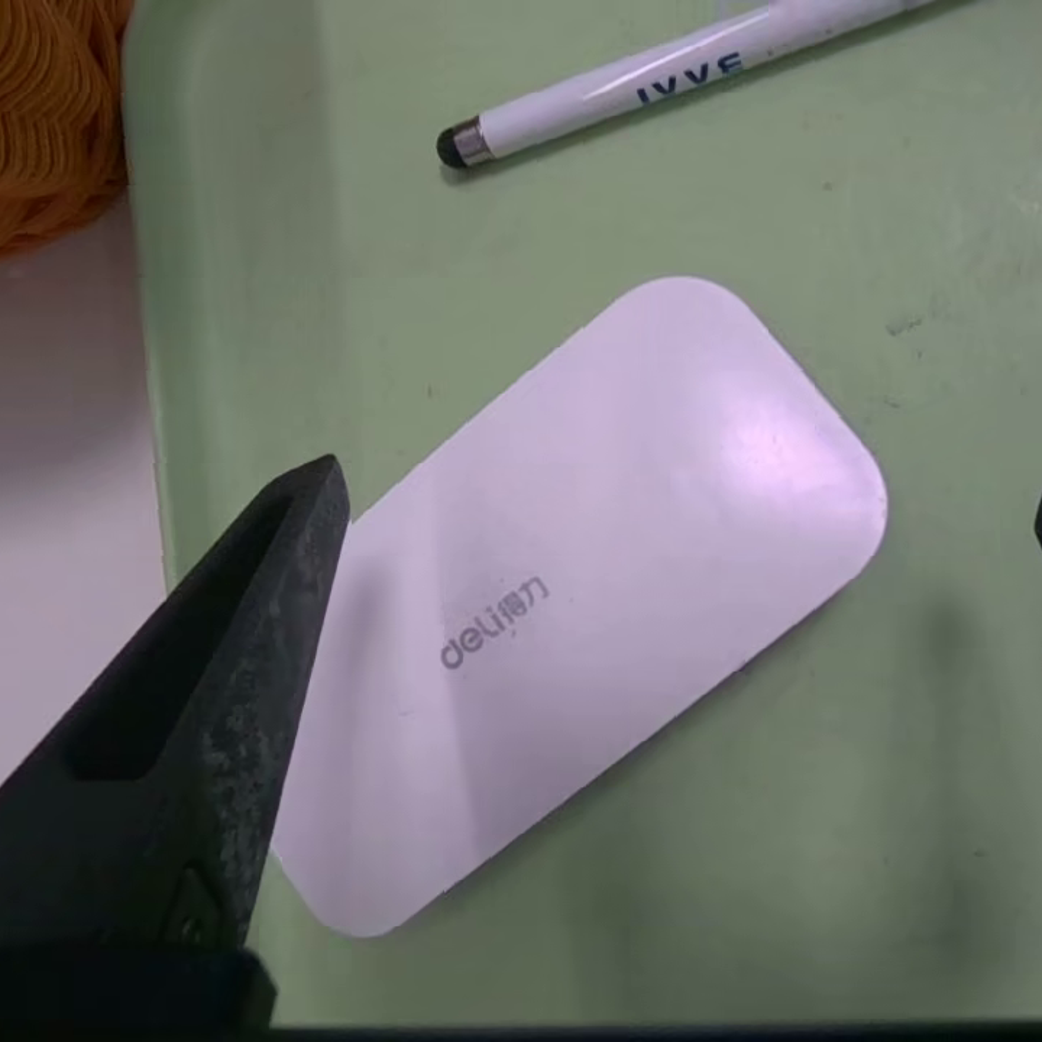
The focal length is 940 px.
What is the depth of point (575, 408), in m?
0.155
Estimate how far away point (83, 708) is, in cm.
8.0
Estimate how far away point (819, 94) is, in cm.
17.3
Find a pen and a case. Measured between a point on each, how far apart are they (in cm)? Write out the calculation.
Pen: pixel (659, 78), depth ≈ 17.4 cm
Case: pixel (599, 578), depth ≈ 15.2 cm
Gap across the image ≈ 9.3 cm
Depth gap = 17.4 − 15.2 = 2.2 cm
Distance = √(gap across the image² + depth gap²) = √(9.3² + 2.2²) = 9.6 cm
